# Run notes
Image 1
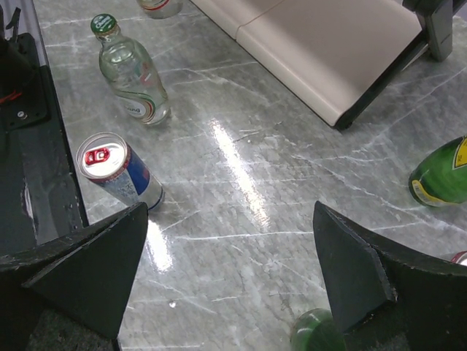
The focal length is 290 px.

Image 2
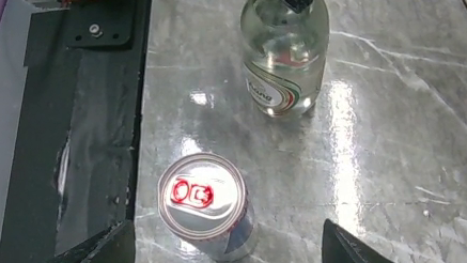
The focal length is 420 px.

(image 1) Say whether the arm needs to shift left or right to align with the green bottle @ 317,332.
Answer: Right.
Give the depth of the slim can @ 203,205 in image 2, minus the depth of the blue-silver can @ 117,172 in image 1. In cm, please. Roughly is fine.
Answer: -4 cm.
